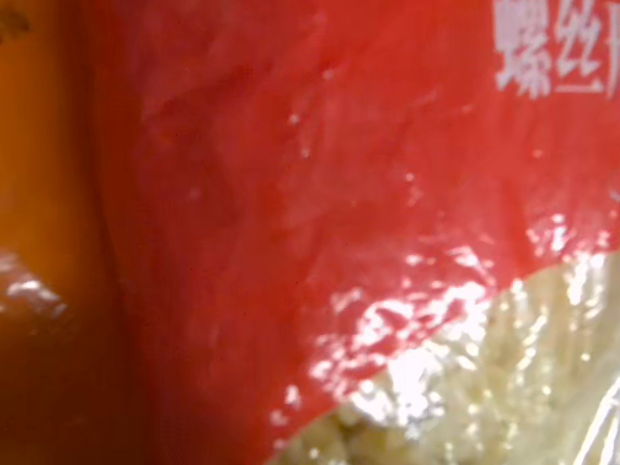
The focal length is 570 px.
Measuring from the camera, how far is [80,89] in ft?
0.254

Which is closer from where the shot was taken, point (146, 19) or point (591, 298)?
point (146, 19)

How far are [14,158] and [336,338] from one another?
0.150ft

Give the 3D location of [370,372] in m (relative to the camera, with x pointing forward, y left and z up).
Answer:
(0.072, -0.008, -0.017)

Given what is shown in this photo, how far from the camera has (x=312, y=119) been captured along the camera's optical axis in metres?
0.066

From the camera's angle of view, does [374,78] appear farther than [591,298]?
No

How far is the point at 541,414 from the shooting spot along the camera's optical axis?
0.289ft

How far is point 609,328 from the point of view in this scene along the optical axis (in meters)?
0.096

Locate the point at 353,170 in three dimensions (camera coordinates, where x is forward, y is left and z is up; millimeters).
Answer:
(69, -5, 7)

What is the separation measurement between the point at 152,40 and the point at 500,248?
2.04 inches

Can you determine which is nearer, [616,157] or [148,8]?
[148,8]

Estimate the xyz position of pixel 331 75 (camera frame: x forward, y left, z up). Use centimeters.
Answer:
(6.6, -0.3, 1.7)

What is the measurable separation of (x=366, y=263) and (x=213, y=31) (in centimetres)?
3.1

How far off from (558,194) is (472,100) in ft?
0.071

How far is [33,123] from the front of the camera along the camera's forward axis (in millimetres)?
75

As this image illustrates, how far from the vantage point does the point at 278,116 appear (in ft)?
0.216

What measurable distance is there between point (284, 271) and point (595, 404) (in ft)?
0.214

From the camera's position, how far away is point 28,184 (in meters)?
0.076

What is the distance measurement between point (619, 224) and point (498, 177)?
0.103 ft

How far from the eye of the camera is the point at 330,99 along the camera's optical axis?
0.219ft

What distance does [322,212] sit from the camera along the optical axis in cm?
6.8
